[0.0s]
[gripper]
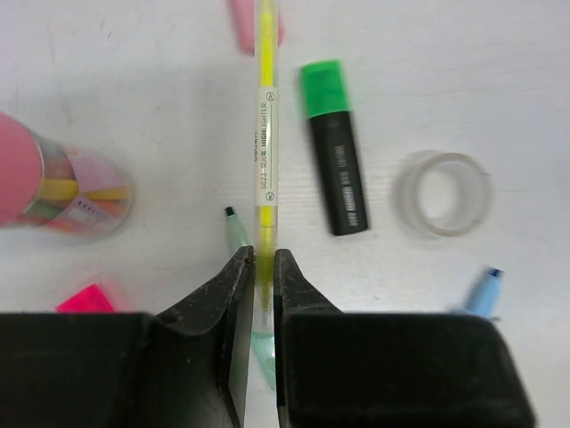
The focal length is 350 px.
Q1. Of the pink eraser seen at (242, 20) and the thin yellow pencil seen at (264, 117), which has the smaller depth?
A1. The thin yellow pencil.

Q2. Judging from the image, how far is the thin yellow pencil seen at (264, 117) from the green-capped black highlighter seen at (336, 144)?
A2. Roughly 8.4 centimetres.

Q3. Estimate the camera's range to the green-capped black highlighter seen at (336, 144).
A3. Roughly 20.8 centimetres.

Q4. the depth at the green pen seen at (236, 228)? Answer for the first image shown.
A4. Roughly 21.0 centimetres.

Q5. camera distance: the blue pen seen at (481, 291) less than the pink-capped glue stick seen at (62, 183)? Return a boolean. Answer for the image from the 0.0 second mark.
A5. False

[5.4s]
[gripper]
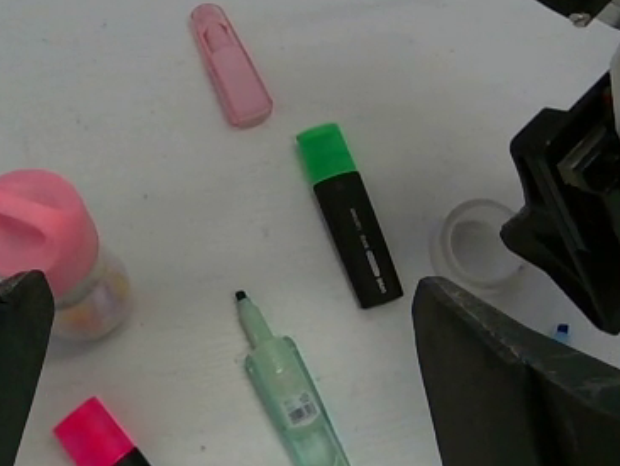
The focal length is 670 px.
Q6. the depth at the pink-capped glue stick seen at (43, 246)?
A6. Roughly 22.2 centimetres.

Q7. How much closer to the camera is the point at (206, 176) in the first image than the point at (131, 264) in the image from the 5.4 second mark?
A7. 13.5 centimetres.

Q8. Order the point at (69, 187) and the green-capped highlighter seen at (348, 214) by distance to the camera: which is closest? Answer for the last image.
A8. The point at (69, 187).

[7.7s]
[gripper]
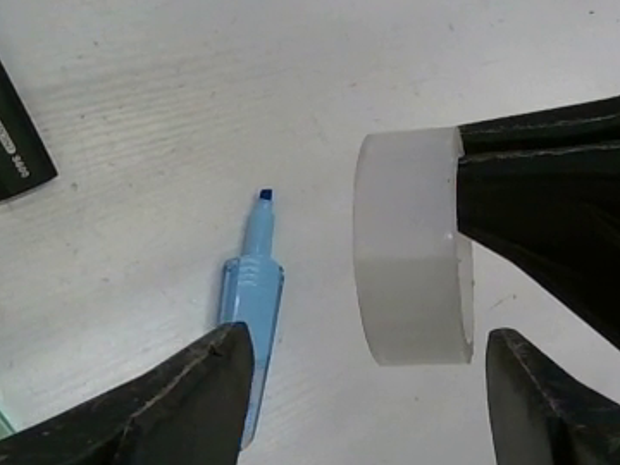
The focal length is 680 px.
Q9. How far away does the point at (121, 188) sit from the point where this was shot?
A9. Roughly 28.7 centimetres.

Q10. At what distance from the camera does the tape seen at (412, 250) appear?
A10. Roughly 13.0 centimetres.

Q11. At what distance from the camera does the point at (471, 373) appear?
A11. Roughly 37.1 centimetres.

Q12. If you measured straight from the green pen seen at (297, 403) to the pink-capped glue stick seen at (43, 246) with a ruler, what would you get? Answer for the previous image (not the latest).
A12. Roughly 15.7 centimetres.

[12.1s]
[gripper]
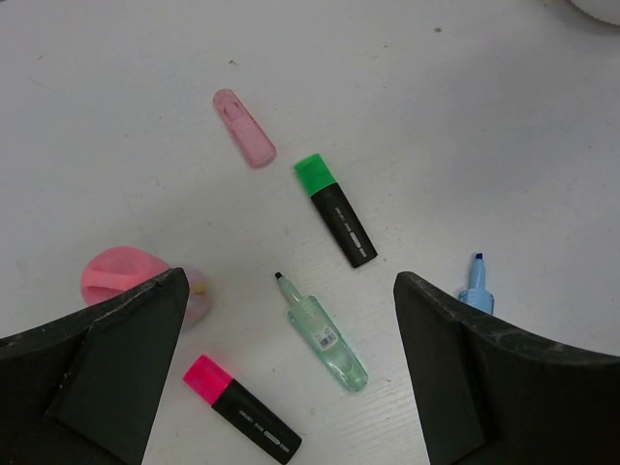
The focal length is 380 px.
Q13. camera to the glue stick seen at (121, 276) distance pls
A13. Roughly 20.0 centimetres.

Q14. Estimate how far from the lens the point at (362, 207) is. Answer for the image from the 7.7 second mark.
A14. Roughly 13.4 centimetres.

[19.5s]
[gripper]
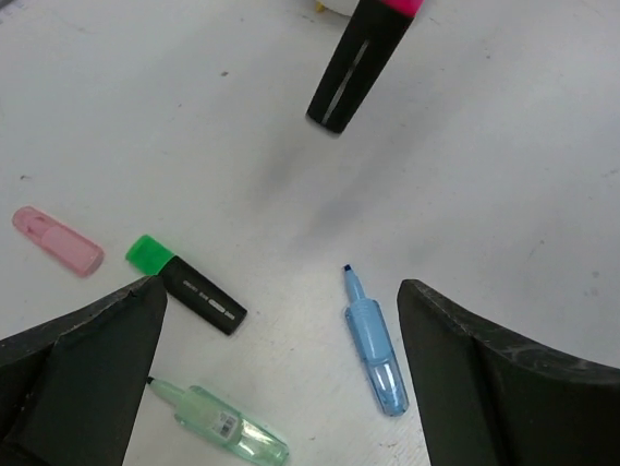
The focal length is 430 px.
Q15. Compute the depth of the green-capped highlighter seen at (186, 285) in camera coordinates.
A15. Roughly 32.4 centimetres.

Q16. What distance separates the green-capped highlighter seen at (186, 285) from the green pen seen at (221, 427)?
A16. Roughly 10.5 centimetres.

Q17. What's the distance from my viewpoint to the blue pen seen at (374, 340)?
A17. Roughly 31.8 centimetres.

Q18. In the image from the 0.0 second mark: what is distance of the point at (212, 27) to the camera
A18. Roughly 22.2 centimetres.

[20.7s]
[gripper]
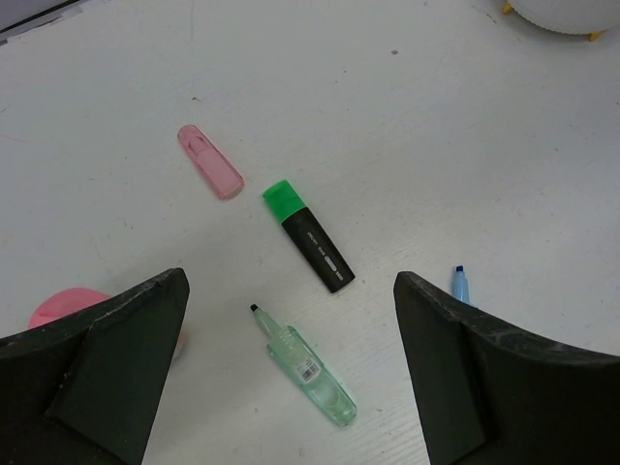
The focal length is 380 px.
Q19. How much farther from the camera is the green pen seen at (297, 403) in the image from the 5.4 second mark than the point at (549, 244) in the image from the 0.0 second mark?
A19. 9.9 centimetres.

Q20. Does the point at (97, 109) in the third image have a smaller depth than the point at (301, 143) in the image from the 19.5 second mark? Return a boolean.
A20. True

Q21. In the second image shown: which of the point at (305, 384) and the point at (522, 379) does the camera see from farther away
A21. The point at (305, 384).

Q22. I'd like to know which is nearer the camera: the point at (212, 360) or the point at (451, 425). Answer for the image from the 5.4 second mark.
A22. The point at (451, 425).

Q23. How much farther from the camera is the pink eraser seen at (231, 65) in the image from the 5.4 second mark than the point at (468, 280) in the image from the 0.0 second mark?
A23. 16.2 centimetres.

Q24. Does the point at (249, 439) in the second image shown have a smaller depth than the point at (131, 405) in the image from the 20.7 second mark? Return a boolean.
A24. False

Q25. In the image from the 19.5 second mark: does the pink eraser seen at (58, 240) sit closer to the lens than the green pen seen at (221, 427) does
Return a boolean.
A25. False

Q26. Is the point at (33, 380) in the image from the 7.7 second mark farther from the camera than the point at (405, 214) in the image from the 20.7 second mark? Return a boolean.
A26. False

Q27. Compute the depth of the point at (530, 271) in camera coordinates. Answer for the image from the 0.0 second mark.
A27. Roughly 22.7 centimetres.

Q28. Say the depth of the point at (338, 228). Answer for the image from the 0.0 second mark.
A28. Roughly 21.1 centimetres.

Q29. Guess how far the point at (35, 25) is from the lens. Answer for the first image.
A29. Roughly 21.5 centimetres.

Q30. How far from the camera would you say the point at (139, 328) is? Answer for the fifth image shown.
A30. Roughly 12.8 centimetres.

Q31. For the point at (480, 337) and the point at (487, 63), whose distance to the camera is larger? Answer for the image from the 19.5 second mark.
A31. The point at (487, 63).

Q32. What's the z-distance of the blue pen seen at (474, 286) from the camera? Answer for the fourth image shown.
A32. Roughly 31.4 centimetres.

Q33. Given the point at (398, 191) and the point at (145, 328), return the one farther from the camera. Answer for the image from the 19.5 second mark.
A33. The point at (398, 191).

